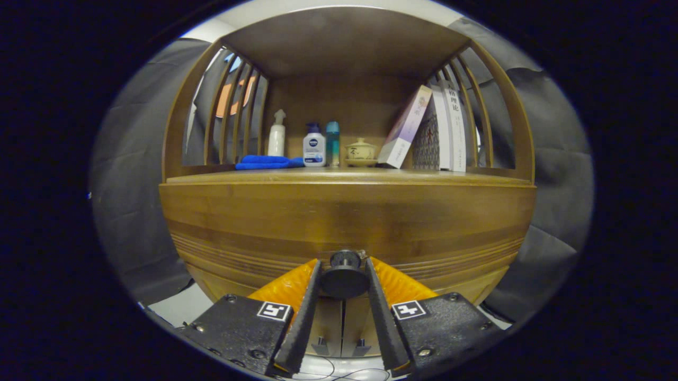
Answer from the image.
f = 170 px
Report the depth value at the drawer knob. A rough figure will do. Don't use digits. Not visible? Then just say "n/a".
One hundred four millimetres
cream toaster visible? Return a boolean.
False
